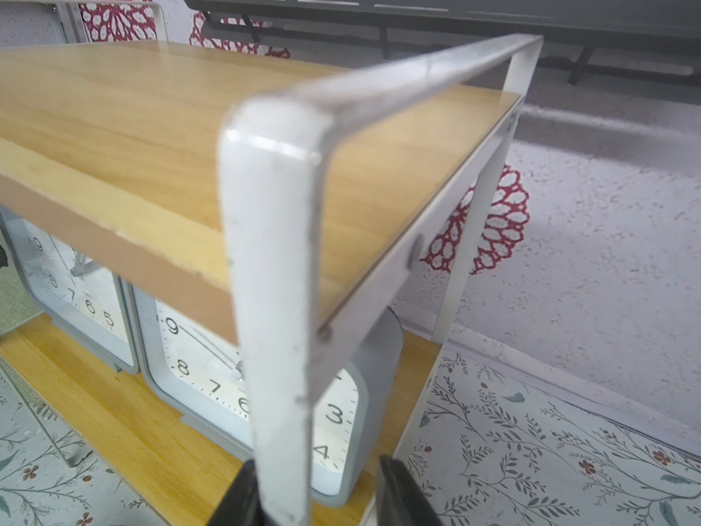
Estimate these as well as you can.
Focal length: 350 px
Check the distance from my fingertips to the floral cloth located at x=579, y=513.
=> 38.9 cm
